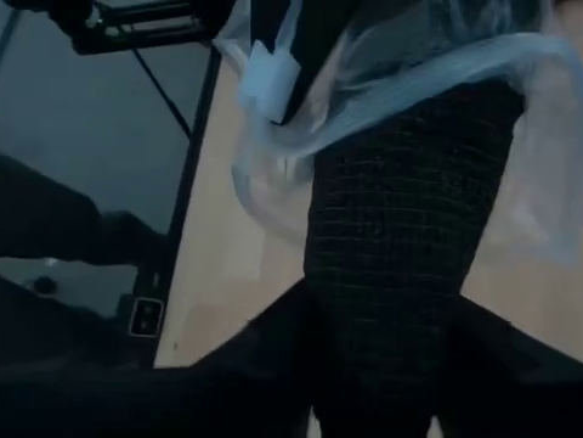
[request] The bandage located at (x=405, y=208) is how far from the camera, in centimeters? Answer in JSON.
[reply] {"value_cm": 8}
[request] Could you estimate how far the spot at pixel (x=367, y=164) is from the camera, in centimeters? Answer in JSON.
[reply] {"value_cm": 8}
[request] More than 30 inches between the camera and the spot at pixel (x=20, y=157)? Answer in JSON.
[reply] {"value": true}
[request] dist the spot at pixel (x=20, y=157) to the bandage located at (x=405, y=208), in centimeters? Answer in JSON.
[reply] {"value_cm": 224}
